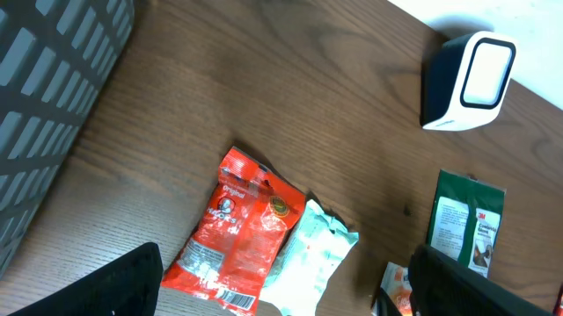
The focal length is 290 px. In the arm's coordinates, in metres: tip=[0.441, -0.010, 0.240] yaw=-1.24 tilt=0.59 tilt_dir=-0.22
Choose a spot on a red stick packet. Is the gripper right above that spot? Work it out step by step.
Red stick packet: at (220, 269)
Going straight down, the gripper lands at: (213, 197)
Error right in the picture ≈ 0.008 m
Error up in the picture ≈ -0.073 m
Picture right, in the arm's axes = (cos(yaw), sin(yaw)) = (cos(-1.24), sin(-1.24)) = (0.325, -0.946)
Picture up, in the arm's axes = (-sin(yaw), cos(yaw)) = (0.946, 0.325)
Move = error right × picture right + error up × picture up = 0.008 × (0.325, -0.946) + (-0.073) × (0.946, 0.325) = (-0.066, -0.031) m
New position = tip + move = (0.441, -0.010) + (-0.066, -0.031) = (0.375, -0.041) m
Length of the move = √((-0.066)² + (-0.031)²) = 0.073 m
Lined up (within 0.02 m)? 0.073 ≥ 0.02, so no
